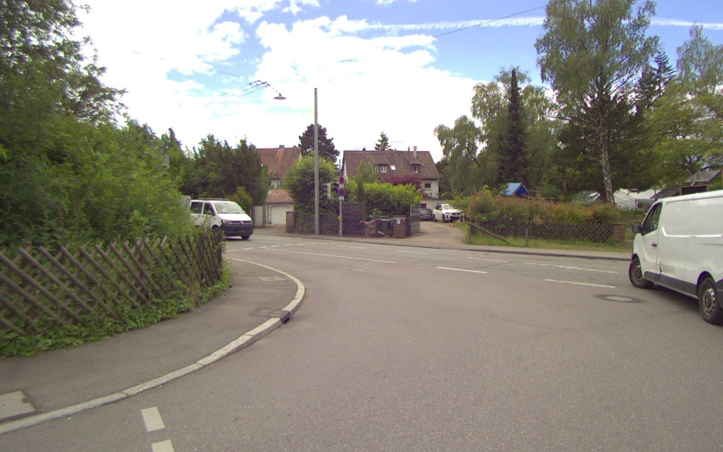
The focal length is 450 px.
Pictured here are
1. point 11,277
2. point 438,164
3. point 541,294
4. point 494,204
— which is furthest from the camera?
point 438,164

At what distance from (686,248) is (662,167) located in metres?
32.9

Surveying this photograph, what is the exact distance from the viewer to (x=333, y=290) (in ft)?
29.0

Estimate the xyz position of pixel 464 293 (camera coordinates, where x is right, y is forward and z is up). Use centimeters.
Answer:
(195, 852, -123)

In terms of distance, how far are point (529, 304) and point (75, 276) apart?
269 inches

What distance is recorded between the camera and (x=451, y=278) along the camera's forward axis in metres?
10.4

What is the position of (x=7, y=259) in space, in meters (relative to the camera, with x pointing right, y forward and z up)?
(-3.70, 4.64, -0.34)

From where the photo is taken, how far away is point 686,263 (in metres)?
7.35

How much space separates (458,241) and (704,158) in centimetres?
2427

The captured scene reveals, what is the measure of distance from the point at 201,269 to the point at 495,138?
45519 mm

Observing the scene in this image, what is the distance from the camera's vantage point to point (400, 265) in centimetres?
1264

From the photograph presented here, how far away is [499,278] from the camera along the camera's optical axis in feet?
34.6

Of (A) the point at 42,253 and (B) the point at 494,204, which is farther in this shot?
(B) the point at 494,204

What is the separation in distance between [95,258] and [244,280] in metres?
3.38

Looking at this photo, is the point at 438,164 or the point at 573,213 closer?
the point at 573,213

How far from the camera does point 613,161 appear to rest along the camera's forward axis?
3160cm

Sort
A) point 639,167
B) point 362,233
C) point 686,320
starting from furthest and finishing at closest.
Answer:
point 639,167 > point 362,233 > point 686,320

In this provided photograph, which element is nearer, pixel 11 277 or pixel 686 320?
pixel 11 277

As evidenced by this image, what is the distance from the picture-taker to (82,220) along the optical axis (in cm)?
676

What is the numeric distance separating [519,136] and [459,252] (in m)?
32.6

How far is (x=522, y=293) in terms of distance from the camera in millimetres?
8632

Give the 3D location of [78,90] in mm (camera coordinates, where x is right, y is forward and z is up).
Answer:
(-8893, 13870, 4088)

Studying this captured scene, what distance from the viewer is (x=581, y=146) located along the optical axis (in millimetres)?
33729
